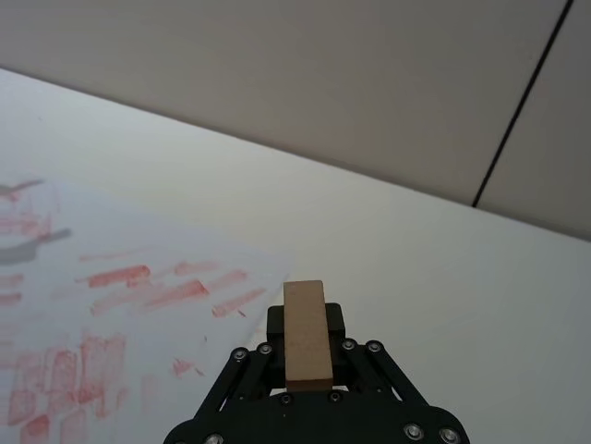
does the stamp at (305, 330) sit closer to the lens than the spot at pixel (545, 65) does yes
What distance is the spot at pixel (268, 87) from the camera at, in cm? 42.3
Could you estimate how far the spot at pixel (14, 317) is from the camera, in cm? 23.8
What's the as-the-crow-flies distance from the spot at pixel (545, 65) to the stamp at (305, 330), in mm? 337
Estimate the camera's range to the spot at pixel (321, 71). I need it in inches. 15.5
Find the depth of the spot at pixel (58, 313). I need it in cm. 24.2
